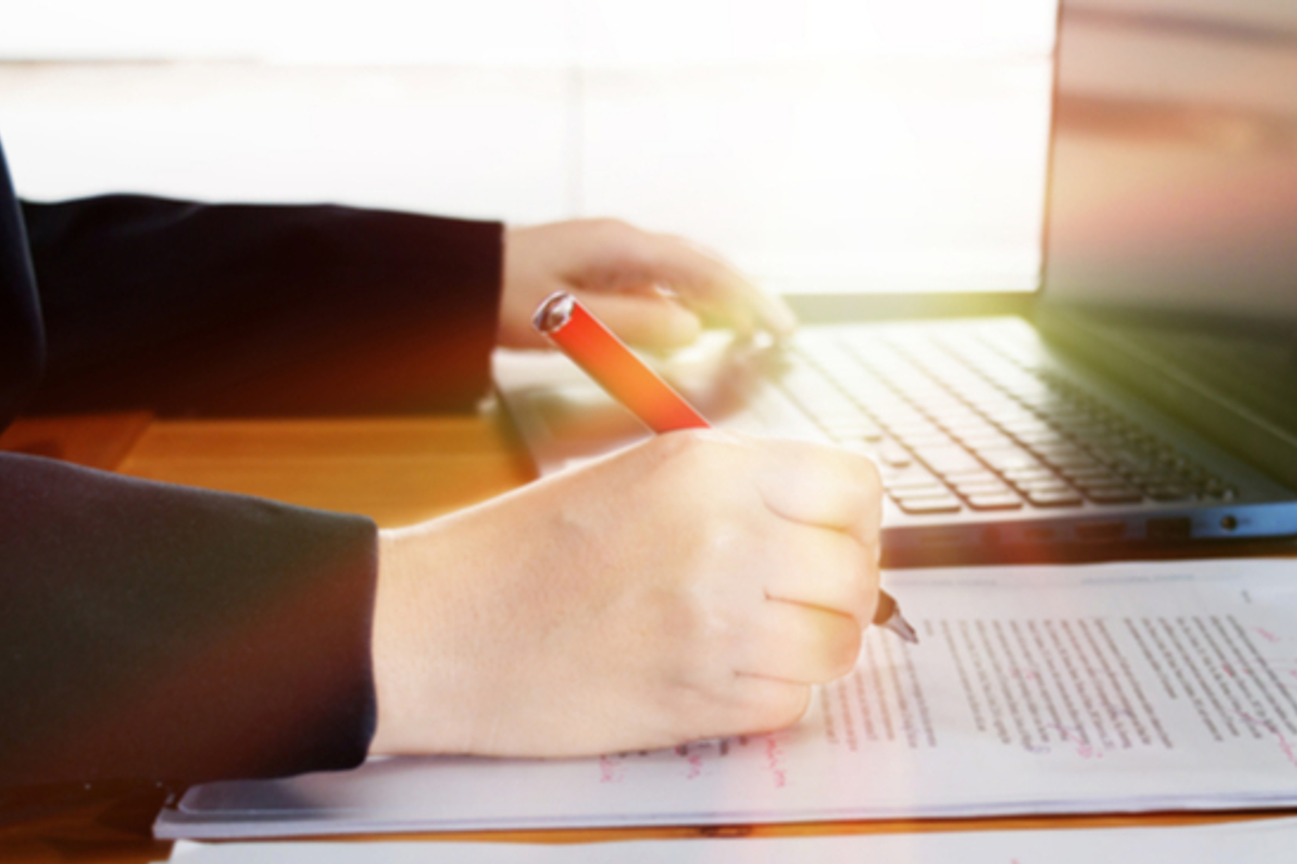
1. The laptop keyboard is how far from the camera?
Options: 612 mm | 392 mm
612 mm
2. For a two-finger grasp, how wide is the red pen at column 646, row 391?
10 mm
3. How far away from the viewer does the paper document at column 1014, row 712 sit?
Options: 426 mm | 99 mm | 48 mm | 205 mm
426 mm
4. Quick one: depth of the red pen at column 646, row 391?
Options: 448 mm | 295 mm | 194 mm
448 mm
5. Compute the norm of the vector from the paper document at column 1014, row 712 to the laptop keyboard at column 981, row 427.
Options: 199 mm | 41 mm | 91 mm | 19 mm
199 mm
